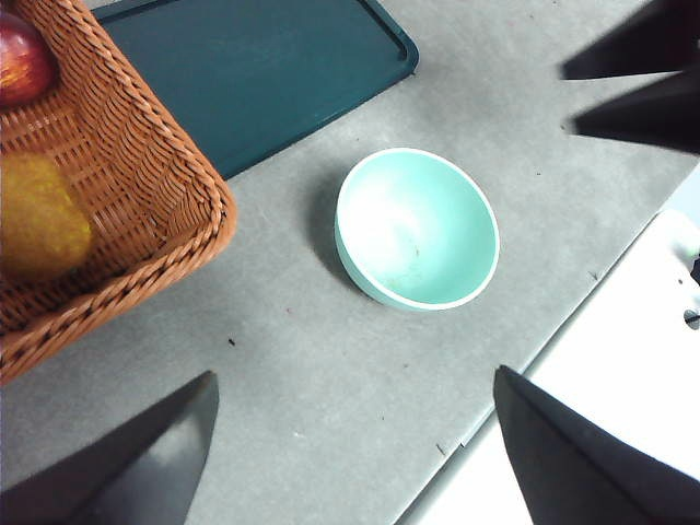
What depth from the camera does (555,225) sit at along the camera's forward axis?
45.3 centimetres

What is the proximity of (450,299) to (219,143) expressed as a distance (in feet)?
0.664

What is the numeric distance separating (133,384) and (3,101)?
0.183 m

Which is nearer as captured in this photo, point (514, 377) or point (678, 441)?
point (514, 377)

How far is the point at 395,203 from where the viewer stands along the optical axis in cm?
40.3

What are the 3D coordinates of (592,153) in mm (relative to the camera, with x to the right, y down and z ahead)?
(237, -111, 506)

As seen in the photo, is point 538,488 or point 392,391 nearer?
point 538,488

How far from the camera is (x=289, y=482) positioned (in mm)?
301

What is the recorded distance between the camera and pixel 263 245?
0.352 meters

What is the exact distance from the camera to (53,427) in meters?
0.272

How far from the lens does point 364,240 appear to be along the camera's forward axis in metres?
0.382

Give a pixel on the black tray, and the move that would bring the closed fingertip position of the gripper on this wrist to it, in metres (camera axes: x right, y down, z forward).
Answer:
(253, 66), offset (-0.086, -0.189, 0.279)

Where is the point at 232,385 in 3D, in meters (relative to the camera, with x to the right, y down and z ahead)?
(-0.079, 0.077, 0.311)

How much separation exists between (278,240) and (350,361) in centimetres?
10.1

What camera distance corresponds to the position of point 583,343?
1.356 feet

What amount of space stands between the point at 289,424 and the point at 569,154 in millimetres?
374

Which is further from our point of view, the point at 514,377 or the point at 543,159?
the point at 543,159

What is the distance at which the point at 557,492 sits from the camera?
0.091 meters
